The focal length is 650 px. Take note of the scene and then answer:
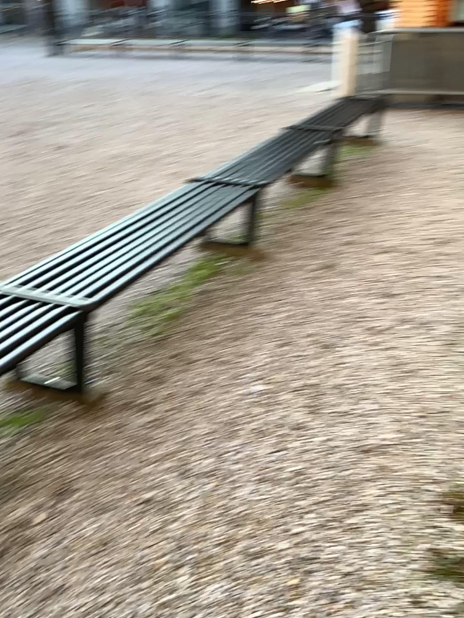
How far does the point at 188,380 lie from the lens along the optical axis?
2.99m

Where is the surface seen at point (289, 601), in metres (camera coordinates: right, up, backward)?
(0.17, -0.85, -1.85)

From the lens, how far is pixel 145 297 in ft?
12.7

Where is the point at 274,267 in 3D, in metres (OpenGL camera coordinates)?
(0.28, 0.27, -4.24)

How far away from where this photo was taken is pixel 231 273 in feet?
13.7

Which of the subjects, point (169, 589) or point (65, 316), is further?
point (65, 316)

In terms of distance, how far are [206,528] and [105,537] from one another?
0.33m

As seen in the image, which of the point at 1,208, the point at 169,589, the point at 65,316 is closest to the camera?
the point at 169,589

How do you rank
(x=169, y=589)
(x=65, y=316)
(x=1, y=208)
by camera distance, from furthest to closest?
(x=1, y=208) > (x=65, y=316) > (x=169, y=589)

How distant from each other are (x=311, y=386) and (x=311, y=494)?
71 cm

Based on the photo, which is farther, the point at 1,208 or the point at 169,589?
the point at 1,208

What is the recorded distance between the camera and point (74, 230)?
4.79m

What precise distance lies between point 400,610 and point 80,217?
151 inches

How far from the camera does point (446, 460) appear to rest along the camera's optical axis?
243 cm

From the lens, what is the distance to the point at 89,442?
2588 mm

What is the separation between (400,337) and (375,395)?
0.59 metres

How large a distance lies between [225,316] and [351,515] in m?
1.63

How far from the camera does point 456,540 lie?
2.06 m

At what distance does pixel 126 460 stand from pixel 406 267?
8.00ft

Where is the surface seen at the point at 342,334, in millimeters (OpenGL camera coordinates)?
(572, -133, -3362)

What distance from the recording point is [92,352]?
3.21 metres

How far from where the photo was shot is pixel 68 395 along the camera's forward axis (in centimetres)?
291
